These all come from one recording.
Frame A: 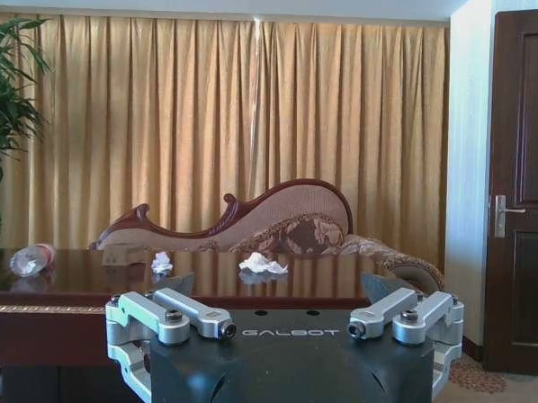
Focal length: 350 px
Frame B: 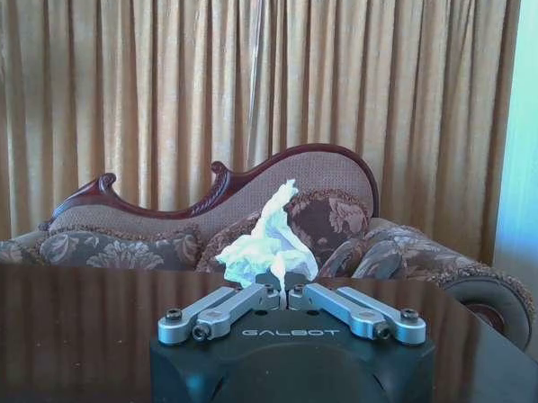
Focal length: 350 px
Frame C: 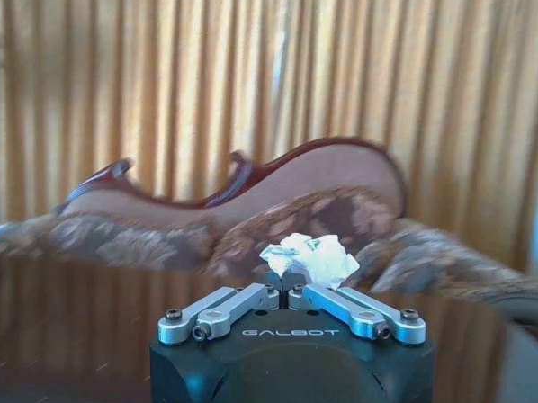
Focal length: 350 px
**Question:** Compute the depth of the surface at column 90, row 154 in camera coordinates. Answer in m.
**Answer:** about 2.24 m

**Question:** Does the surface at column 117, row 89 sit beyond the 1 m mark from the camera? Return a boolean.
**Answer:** true

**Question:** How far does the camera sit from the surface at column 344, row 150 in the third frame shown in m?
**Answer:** about 1.62 m

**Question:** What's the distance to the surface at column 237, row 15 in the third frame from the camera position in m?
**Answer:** about 2.06 m

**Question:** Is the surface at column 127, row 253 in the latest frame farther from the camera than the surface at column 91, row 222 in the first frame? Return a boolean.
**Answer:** false

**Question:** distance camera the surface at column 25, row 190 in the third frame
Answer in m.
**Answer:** about 2.26 m

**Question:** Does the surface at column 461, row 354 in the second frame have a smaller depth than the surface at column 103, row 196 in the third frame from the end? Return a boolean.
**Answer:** true

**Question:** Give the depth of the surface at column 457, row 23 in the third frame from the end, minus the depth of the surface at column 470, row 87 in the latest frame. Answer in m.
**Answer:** 0.32 m

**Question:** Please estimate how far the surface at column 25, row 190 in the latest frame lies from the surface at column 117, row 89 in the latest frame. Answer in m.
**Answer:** about 0.91 m

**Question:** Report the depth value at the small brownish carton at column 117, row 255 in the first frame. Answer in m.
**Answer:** about 0.90 m

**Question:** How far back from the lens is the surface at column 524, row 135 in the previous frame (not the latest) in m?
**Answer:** about 1.76 m

